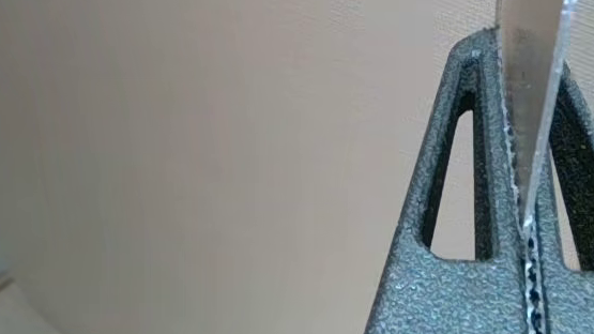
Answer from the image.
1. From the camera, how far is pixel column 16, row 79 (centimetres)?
roughly 58 cm
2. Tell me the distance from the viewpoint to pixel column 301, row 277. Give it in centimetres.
roughly 44 cm
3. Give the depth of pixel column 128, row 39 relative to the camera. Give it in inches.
roughly 16 in
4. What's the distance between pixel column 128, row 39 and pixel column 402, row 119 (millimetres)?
roughly 191 mm
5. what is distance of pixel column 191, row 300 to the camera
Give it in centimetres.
roughly 63 cm
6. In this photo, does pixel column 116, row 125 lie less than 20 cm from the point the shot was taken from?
no
